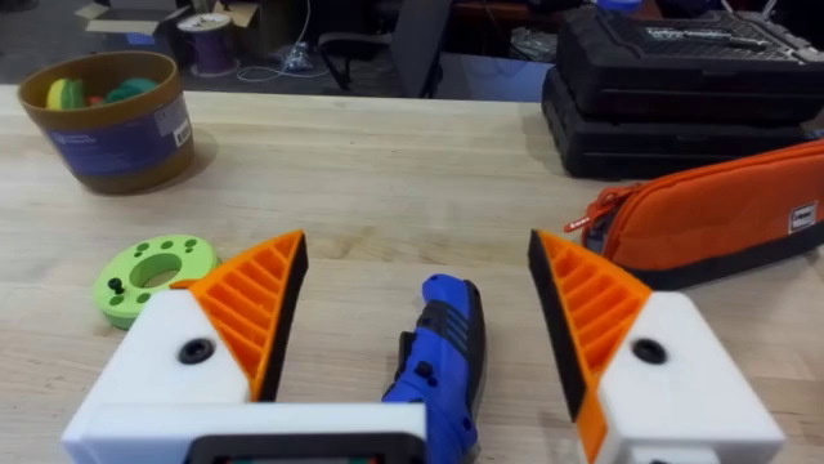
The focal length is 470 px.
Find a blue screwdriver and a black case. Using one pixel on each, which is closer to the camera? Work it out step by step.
Blue screwdriver: at (438, 340), depth ≈ 29.5 cm
Black case: at (683, 90), depth ≈ 43.5 cm
Depths: 29.5 < 43.5
Closer to the camera: blue screwdriver
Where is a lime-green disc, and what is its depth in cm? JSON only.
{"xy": [152, 272], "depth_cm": 38.2}
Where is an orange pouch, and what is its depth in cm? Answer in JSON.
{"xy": [721, 208], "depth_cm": 34.3}
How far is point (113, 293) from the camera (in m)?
0.346
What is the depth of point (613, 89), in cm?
44.0
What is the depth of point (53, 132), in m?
0.415
